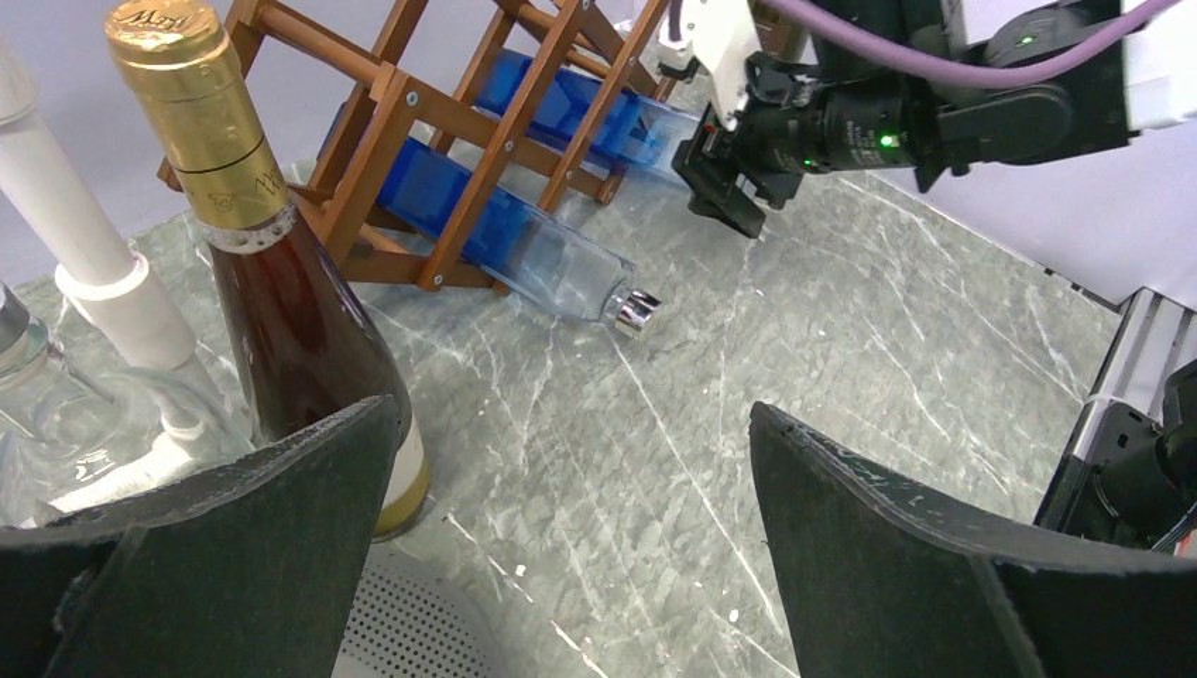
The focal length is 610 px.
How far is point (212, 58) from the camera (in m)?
0.163
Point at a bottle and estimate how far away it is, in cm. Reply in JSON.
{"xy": [309, 346], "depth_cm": 25.3}
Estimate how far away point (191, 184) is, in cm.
18.8
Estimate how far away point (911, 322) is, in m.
0.570
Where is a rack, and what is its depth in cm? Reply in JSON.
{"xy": [397, 99], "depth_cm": 30.9}
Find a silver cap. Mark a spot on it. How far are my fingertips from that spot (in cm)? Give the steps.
Where the fingertips would meet: pixel (571, 414), depth ≈ 14.9 cm
Silver cap: pixel (641, 304), depth ≈ 43.6 cm
Ahead = object depth - fingertip depth = 43.6 - 14.9 = 28.7 cm
Right of the fingertips ≈ 3.8 cm
Down from the fingertips ≈ -4.5 cm
Straight-line distance = √(ahead² + right² + down²) = √(28.7² + 3.8² + (-4.5)²) = 29.3 cm
